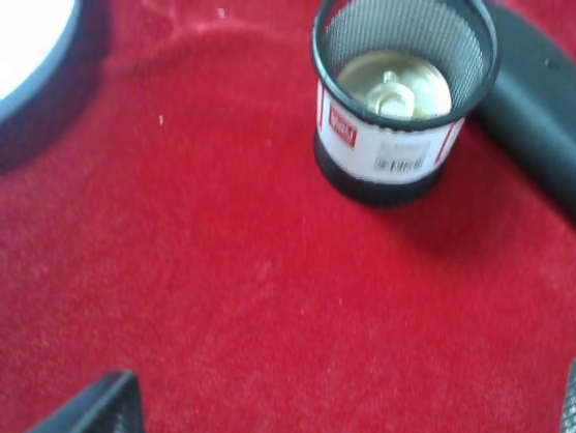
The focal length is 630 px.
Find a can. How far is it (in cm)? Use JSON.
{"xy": [400, 82], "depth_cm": 34.9}
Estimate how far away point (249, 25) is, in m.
0.405
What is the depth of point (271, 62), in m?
0.397
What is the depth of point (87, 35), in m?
0.394
